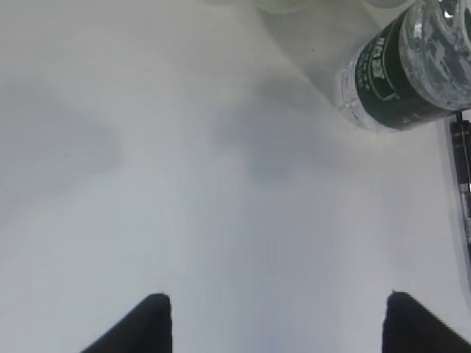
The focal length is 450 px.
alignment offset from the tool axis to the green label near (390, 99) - right by 2.4 inches and up by 1.5 inches
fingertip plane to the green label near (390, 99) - 5.7 inches
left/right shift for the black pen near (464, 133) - right by 5.0 inches
